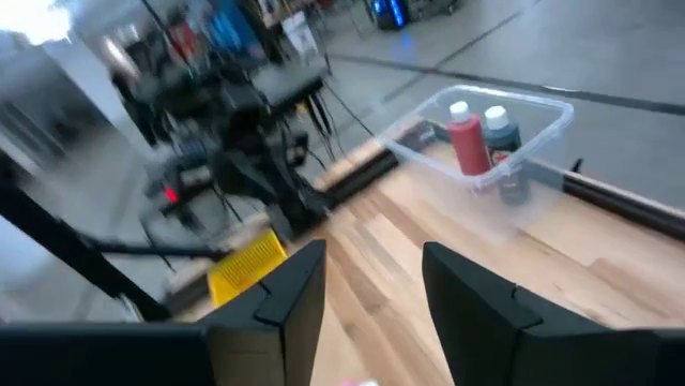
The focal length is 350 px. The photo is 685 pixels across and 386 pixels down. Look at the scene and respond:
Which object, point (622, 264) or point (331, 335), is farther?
point (331, 335)

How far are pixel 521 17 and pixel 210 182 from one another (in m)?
4.062

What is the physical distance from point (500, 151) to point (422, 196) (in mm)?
203

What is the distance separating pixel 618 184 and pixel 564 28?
2032 mm

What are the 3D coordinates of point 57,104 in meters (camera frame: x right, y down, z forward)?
(-3.555, -1.125, 4.274)

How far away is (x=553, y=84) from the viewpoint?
2.369 m

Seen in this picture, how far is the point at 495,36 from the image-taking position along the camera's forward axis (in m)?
3.426

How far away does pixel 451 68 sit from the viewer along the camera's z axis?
332.4 cm

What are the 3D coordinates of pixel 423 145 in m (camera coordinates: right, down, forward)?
(0.152, -0.096, 0.665)

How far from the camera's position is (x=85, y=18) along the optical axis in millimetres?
4047

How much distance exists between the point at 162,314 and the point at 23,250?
361.5 cm

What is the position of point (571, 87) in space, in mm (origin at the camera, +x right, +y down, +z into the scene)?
(1484, -704, 2253)

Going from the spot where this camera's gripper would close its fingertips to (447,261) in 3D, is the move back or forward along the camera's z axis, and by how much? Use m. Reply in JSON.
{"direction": "back", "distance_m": 0.021}

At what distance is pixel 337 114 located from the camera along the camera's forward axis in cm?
352.9

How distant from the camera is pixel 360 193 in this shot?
0.787m

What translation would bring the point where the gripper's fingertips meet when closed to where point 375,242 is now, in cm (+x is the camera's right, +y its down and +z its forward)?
(4.7, 6.9, 53.4)

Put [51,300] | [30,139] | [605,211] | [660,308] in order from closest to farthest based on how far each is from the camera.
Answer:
[660,308], [605,211], [51,300], [30,139]

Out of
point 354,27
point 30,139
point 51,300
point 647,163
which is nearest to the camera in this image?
point 647,163

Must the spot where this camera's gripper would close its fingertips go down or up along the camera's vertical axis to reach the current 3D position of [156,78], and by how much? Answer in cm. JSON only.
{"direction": "up", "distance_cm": 15.6}

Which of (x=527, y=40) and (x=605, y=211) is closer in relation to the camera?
(x=605, y=211)

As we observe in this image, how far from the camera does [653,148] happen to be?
161.6 centimetres

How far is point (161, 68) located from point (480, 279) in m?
0.455

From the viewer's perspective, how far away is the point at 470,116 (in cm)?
55.3

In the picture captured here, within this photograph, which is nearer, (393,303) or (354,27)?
(393,303)

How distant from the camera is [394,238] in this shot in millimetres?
632

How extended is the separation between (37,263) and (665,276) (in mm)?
4427

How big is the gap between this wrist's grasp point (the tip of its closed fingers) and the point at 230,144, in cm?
35.4
